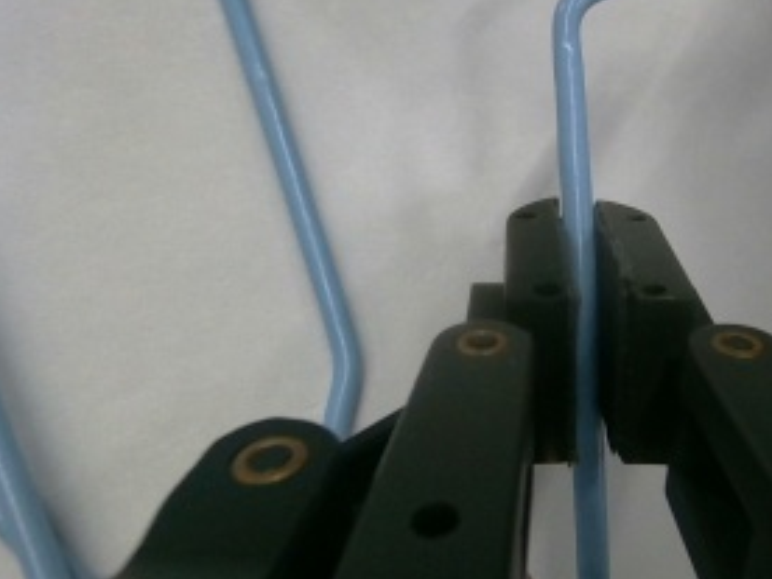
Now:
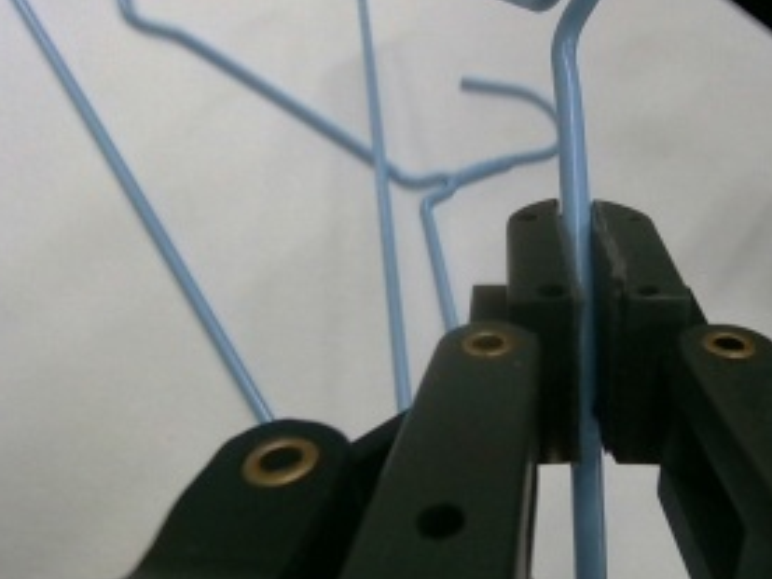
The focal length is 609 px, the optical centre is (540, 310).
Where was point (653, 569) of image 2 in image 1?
hidden
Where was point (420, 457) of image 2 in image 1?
on the gripper
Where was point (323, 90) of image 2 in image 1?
out of view
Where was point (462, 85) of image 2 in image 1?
out of view
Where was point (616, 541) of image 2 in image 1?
hidden
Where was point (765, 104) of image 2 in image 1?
out of view
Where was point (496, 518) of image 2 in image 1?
on the gripper
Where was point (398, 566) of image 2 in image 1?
on the gripper
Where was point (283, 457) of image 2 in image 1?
on the gripper
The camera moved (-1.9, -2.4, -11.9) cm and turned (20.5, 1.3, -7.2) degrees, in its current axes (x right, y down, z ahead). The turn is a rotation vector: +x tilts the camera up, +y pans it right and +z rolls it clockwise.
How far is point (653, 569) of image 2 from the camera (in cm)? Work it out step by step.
Same point in image 1: hidden, so can't triangulate
Depth ≈ 22.0 cm
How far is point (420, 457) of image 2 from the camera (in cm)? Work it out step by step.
Same point in image 1: it moves with the camera, so can't triangulate
Depth ≈ 5.8 cm
